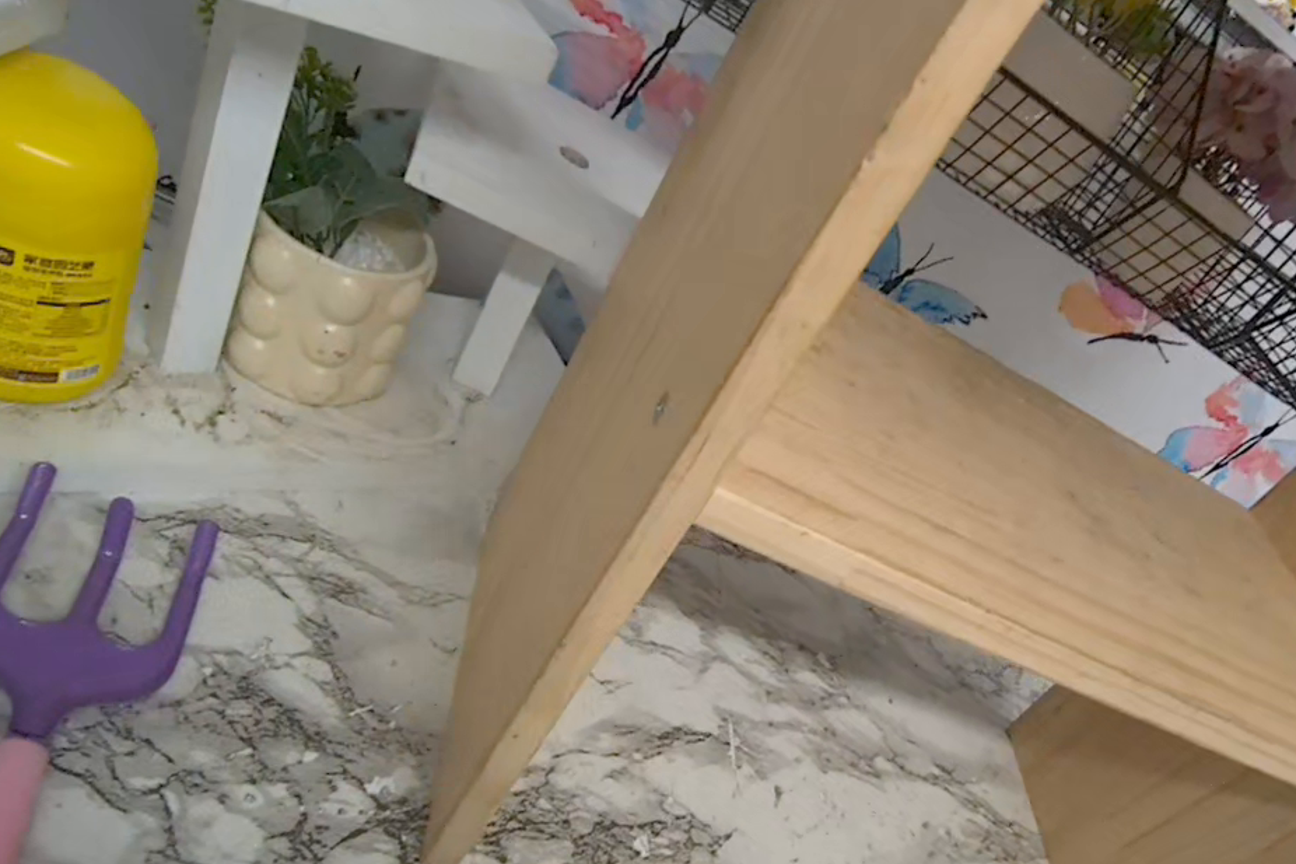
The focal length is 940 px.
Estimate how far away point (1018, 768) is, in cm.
62.5
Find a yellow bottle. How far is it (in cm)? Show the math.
Location: (38, 147)
Opposite edges: (19, 401), (46, 54)
Size in the image = √((46 − 19)² + (401 − 54)²) = 348 px
Real size ≈ 12.7 cm
Depth = focal length × real size ÷ size in the image = 940 × 12.7 ÷ 348 = 34.3 cm
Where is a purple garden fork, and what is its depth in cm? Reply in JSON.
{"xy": [56, 667], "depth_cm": 34.0}
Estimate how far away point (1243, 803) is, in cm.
47.3
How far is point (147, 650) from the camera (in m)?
0.361
